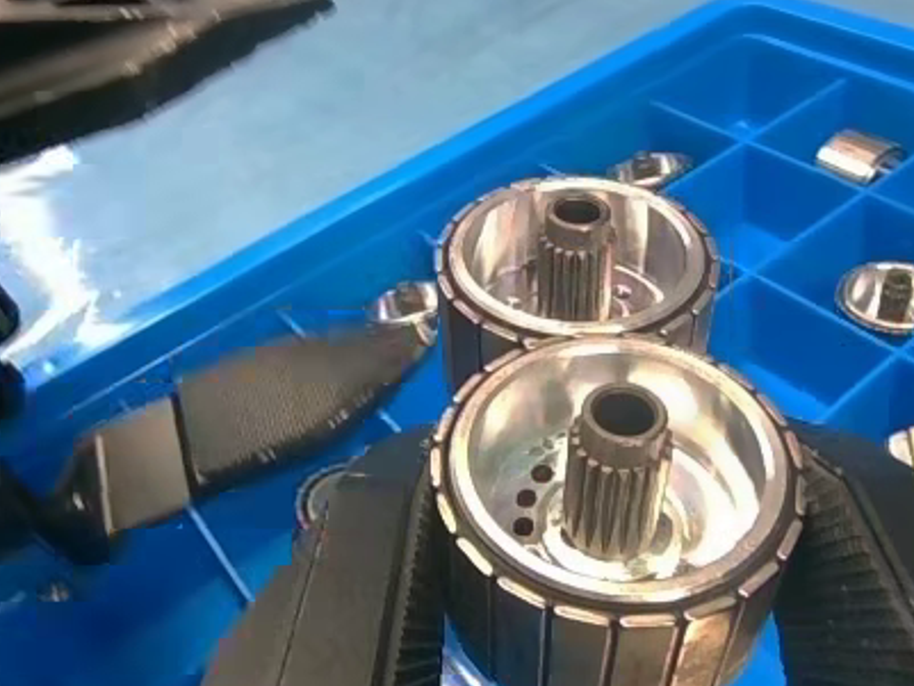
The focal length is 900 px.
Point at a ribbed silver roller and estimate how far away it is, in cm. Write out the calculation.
Location: (609, 618)
Endpoints: (445, 531), (798, 531)
Size in the image = 798 − 445 = 353 px
Actual size ≈ 3.1 cm
Depth = focal length × actual size / size in the image = 900 × 3.1 / 353 = 7.9 cm
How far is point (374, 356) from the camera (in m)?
0.170
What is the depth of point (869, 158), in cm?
29.7
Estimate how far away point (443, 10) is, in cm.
55.5
